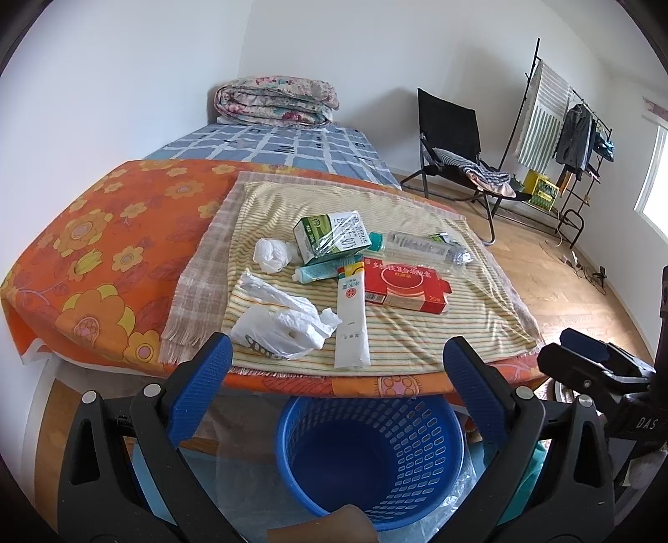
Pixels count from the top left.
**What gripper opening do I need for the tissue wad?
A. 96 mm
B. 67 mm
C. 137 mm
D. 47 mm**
D.

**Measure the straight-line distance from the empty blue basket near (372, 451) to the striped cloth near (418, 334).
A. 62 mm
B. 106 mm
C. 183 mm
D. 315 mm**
D.

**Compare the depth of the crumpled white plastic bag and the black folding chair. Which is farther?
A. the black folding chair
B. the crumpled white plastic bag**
A.

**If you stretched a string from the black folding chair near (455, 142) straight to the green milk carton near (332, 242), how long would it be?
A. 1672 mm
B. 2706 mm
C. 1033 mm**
A.

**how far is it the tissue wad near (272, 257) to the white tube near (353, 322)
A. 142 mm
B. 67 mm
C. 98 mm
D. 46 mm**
A.

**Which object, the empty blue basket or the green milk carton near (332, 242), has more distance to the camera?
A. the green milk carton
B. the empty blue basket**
B.

